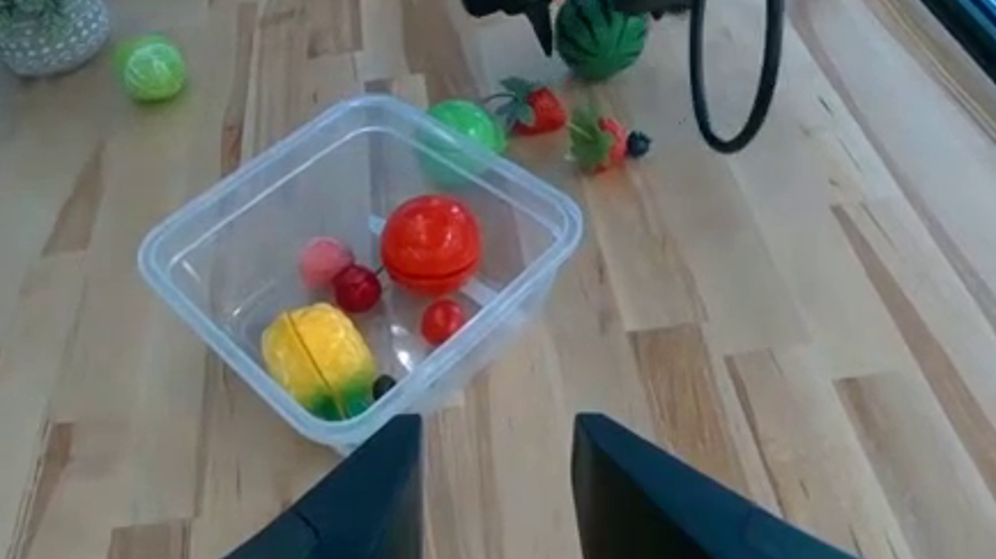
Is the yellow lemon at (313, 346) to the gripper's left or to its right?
From what I can see, left.
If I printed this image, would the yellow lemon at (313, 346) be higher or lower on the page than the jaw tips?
The yellow lemon at (313, 346) is higher in the image.
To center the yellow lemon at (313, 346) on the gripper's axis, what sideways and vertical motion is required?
It's 7 cm to the left and 8 cm down.
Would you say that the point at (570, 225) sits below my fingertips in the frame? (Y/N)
N.
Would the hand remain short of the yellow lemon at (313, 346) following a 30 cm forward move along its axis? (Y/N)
N
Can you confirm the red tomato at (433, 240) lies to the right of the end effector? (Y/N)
N
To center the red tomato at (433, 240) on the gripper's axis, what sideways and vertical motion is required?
The in-plane displacement from the gripper axis to the red tomato at (433, 240) amounts to 1 cm to the left and 4 cm down.
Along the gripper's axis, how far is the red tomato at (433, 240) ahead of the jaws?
The red tomato at (433, 240): 28 cm.
